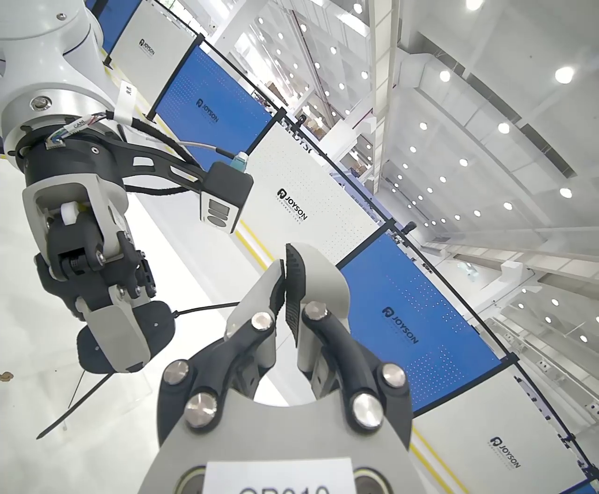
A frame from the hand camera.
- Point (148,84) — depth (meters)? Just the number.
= 1.43
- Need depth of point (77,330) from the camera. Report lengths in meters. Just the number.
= 0.31
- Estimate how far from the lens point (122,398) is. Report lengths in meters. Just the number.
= 0.29
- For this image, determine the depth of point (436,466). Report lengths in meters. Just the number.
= 1.66
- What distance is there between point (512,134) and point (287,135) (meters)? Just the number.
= 2.89
